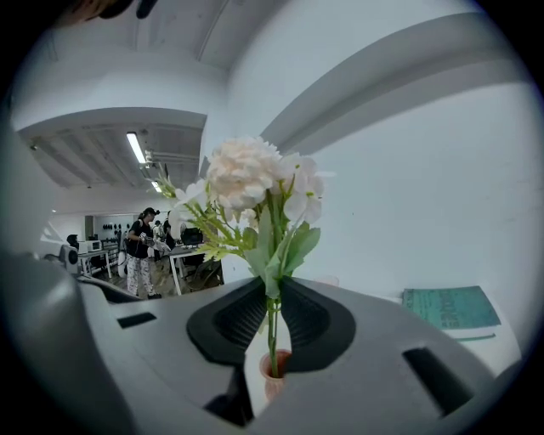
Question: Camera distance of the spot at pixel (305, 269) (centimeters)? Answer in JSON.
Answer: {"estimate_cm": 58.9}

Question: dist the spot at pixel (359, 267) to the spot at pixel (166, 143) (centimeters)? Answer in JSON.
Answer: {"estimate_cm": 382.7}

Question: In this image, which is closer: the spot at pixel (166, 143) or the spot at pixel (359, 267)? Answer in JSON.
Answer: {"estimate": "spot at pixel (359, 267)"}

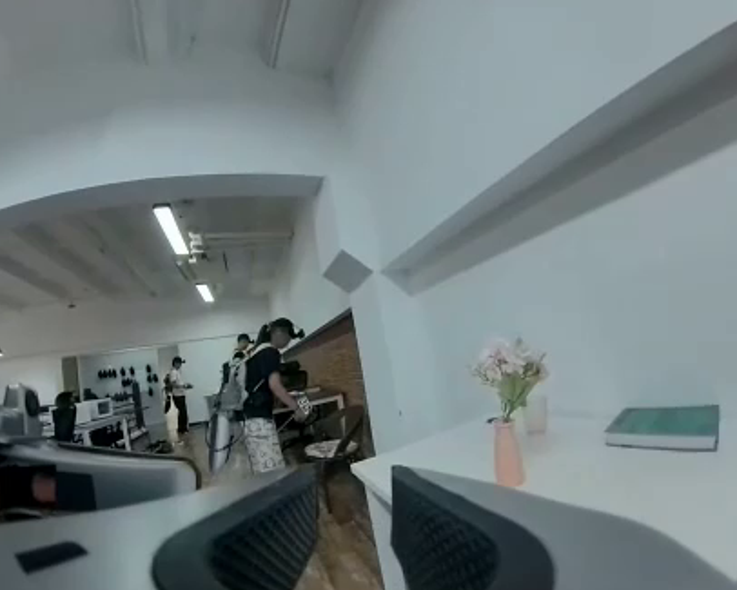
Question: Camera distance of the vase at (509, 454) (centimeters)? Answer in JSON.
Answer: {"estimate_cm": 44.1}

Question: dist the spot at pixel (182, 295) to the vase at (509, 454) (centimeters)? Answer in JSON.
Answer: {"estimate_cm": 612.6}

Question: In this image, which is closer: the spot at pixel (333, 532) or the spot at pixel (176, 215)? Answer in JSON.
Answer: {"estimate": "spot at pixel (333, 532)"}

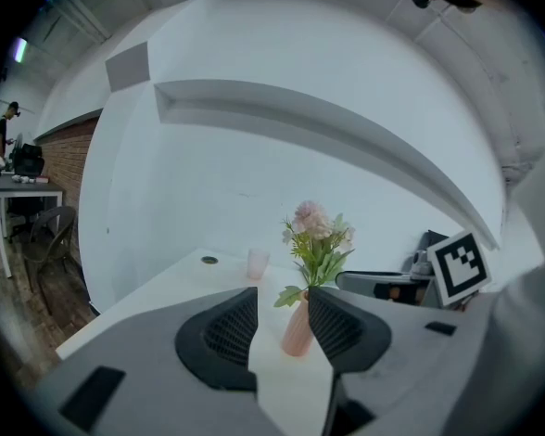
Question: Camera distance of the spot at pixel (284, 197) (centimeters)? Answer in JSON.
Answer: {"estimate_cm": 61.5}

Question: dist the spot at pixel (171, 123) to the vase at (297, 329) (centimeters)? Answer in JSON.
Answer: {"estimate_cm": 97.5}

Question: In this image, which is closer: the spot at pixel (220, 178) or the vase at (297, 329)? Answer in JSON.
Answer: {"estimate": "vase at (297, 329)"}

